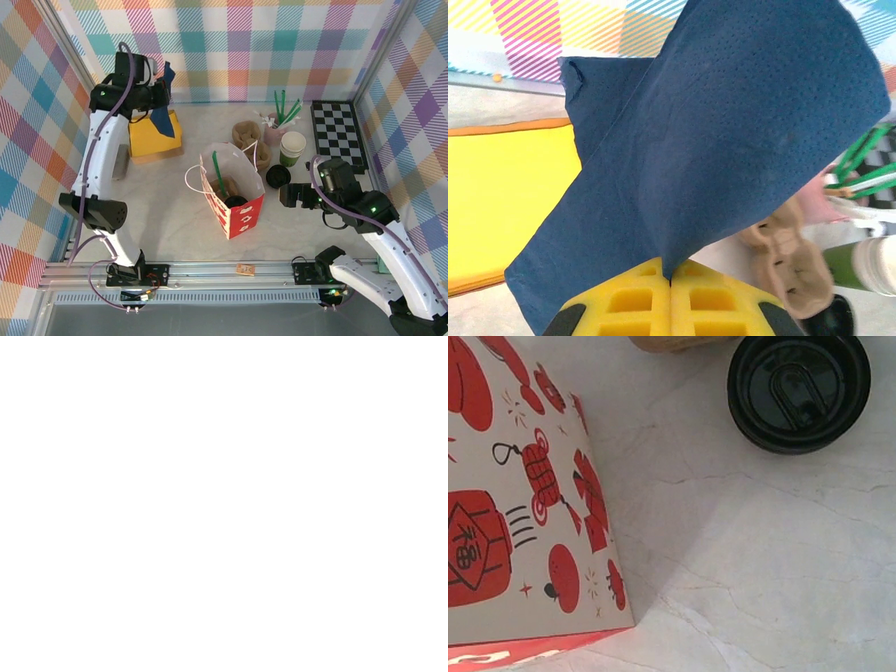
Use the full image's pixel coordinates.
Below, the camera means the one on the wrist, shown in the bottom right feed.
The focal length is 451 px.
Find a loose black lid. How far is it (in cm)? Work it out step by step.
Pixel: (799, 381)
Edge pixels: (727, 382), (870, 382)
Size in pixels = 870 − 727 = 143 px
Actual size ≈ 9.1 cm
Depth = focal length × actual size ÷ size in pixels = 451 × 9.1 ÷ 143 = 28.7 cm
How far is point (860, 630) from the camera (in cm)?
29.3
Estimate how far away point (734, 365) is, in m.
0.305
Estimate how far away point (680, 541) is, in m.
0.344
